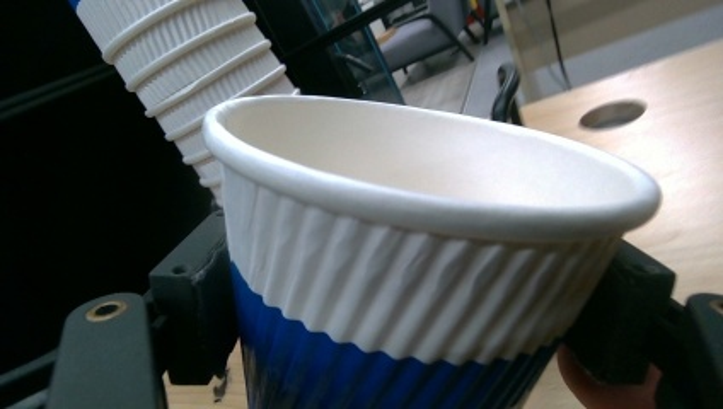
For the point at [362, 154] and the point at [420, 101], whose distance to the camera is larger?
the point at [420, 101]
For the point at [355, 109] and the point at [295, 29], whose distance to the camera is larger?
the point at [295, 29]
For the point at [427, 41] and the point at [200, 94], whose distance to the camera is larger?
the point at [427, 41]
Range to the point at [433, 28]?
about 2.99 m
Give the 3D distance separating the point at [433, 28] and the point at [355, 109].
about 3.28 m
